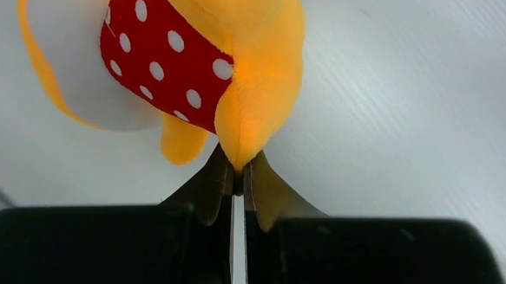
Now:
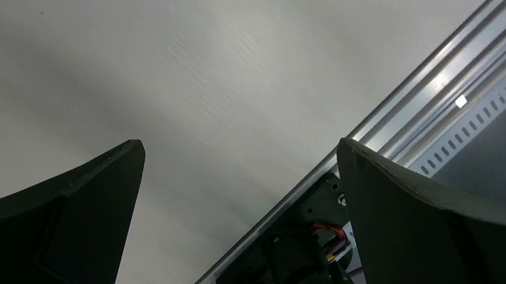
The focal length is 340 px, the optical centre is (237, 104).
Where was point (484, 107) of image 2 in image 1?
out of view
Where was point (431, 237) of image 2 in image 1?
on the gripper
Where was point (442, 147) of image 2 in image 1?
out of view
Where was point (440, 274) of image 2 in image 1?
on the gripper
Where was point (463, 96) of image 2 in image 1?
out of view
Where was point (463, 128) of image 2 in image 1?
out of view
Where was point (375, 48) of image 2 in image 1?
out of view
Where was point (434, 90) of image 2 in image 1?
out of view
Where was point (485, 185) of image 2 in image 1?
out of view
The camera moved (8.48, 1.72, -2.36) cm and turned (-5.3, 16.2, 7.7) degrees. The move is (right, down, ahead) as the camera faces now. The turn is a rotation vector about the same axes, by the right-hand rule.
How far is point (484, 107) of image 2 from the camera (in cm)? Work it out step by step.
Same point in image 1: out of view, so can't triangulate
Depth ~ 39.6 cm
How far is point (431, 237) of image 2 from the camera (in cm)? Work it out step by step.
Same point in image 1: it moves with the camera, so can't triangulate
Depth ~ 7.5 cm
